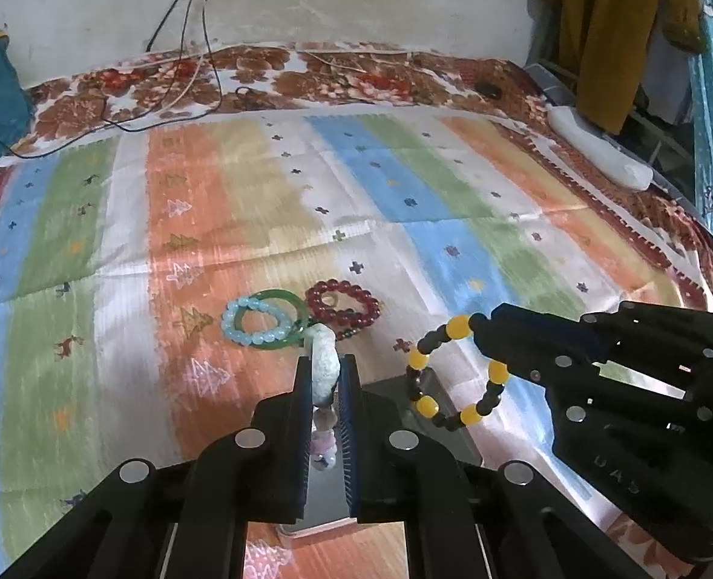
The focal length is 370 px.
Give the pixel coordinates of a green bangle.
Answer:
(287, 297)

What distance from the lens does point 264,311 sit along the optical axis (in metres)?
0.372

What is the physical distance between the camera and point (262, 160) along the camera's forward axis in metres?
0.565

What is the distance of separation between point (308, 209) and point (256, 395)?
27.4 centimetres

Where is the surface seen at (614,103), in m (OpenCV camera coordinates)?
(0.793, -0.544, 0.815)

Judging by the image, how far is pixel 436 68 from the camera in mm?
1015

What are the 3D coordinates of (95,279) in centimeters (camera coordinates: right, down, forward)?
(-29.1, -0.9, 34.2)

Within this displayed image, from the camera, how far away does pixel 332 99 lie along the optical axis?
80.8 cm

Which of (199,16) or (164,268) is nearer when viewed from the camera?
(164,268)

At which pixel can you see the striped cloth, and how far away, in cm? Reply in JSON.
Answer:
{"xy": [107, 255], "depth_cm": 37.2}

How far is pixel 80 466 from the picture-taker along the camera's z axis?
0.213m

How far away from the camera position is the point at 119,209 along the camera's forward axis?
431 mm

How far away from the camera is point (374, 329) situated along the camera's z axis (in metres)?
0.380

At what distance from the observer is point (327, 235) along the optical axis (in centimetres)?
46.0

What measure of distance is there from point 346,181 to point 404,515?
53.8cm

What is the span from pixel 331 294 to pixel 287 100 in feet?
1.909

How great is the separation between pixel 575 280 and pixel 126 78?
107.9 centimetres

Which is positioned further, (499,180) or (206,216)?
(499,180)

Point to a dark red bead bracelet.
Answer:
(343,303)

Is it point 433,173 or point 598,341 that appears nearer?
point 598,341

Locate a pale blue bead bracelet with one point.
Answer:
(255, 321)
